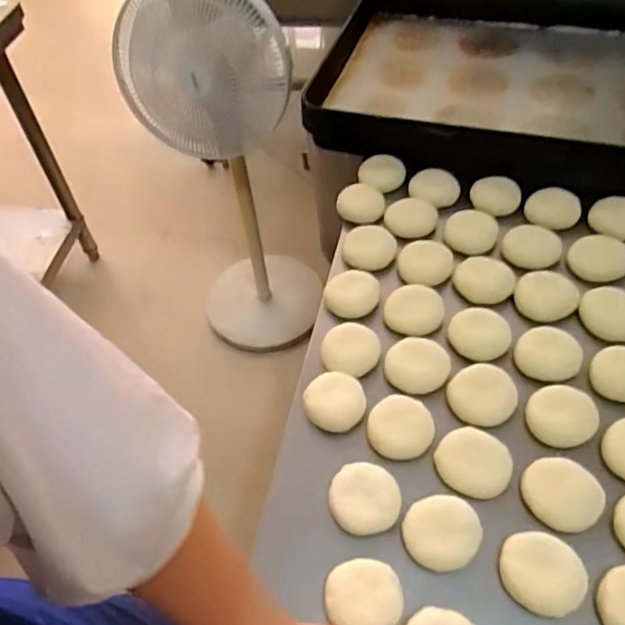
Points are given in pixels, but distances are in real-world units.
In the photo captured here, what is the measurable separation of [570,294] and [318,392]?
1.064 ft

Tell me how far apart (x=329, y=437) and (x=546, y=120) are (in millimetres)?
588

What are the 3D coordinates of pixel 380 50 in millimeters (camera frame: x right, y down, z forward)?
(120, -460, 1041)

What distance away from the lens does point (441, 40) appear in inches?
40.90

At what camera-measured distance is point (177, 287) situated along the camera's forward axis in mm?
1911

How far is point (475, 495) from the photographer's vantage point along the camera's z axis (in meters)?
0.56

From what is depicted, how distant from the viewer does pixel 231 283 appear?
5.811 feet

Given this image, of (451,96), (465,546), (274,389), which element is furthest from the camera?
(274,389)

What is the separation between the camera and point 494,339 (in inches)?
25.87

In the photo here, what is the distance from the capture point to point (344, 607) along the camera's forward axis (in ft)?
1.57

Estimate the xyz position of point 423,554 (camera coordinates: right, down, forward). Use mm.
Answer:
(100, 218, 517)

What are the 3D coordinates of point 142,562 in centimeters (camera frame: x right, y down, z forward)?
(-9.2, 13.5, 30.6)

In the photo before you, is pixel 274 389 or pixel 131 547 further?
pixel 274 389

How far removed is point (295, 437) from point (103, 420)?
14.12 inches

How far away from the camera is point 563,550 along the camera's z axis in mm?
499

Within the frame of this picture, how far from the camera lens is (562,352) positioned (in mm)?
628

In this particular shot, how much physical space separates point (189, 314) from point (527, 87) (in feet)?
3.92

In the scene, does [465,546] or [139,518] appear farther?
[465,546]

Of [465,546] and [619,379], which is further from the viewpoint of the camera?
[619,379]

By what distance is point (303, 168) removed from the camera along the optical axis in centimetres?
183.4

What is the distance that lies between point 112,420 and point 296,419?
35.7 cm

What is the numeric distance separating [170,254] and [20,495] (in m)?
1.79

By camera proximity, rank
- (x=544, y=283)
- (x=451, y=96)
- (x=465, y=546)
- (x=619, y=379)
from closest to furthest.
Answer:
(x=465, y=546)
(x=619, y=379)
(x=544, y=283)
(x=451, y=96)
